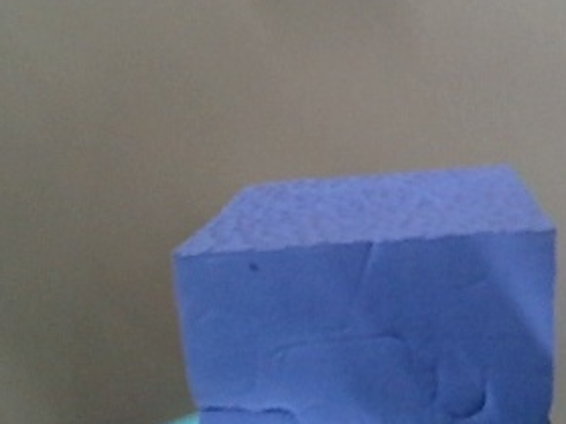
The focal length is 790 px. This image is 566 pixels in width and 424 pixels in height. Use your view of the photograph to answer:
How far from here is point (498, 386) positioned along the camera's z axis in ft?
0.40

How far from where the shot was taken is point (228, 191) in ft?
1.35

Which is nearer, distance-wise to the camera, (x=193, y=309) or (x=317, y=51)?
(x=193, y=309)

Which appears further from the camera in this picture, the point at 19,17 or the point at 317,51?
the point at 19,17

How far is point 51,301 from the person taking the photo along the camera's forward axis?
478 mm

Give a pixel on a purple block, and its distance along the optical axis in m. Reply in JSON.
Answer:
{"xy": [368, 384], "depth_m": 0.124}

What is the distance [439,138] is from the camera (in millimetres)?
360

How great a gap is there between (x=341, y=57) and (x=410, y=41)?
3.4 cm

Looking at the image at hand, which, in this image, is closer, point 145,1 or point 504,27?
point 504,27

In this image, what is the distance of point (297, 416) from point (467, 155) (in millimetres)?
252

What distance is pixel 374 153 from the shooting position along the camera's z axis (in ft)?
1.23

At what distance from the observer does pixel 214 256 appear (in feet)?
0.40

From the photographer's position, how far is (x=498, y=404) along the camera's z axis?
0.397 feet

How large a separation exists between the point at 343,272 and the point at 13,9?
0.34 metres

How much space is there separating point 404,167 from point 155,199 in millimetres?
135

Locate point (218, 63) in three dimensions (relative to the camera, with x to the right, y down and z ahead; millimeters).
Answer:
(-30, -71, 385)

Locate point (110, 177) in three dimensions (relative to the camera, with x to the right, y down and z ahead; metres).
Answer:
(-0.087, -0.018, 0.432)

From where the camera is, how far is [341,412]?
4.93 inches
